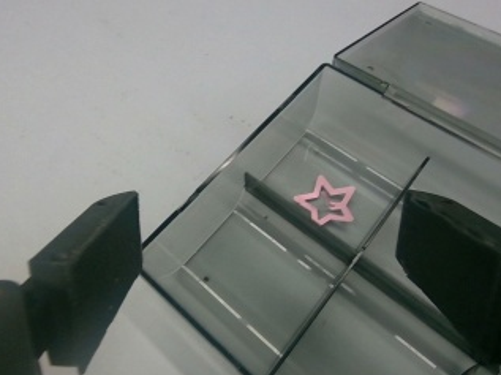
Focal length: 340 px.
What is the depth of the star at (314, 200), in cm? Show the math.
True span ~ 2.7 cm
Opposite edges: (294, 199), (348, 202)
Span in the image = sqrt((348 - 294)**2 + (202 - 199)**2) = 54 px
Distance from the camera = focal length * true span / span in the image = 340 * 2.7 / 54 = 17.0 cm
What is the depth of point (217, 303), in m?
0.155
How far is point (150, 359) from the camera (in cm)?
14.7
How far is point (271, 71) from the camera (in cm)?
22.0
